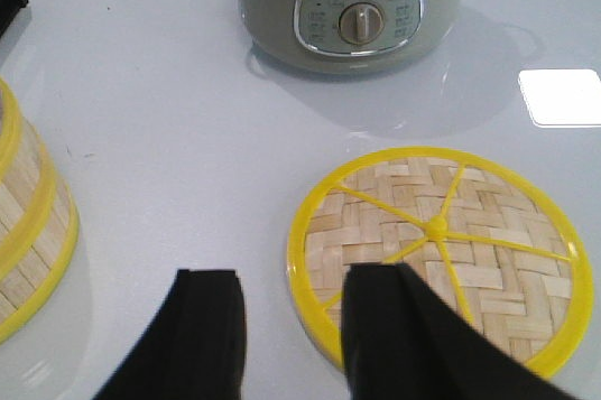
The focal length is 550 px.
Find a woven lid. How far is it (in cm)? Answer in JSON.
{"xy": [437, 249], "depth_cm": 39.7}
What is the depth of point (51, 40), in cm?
67.2
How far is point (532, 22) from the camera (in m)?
0.640
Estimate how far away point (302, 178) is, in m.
0.501
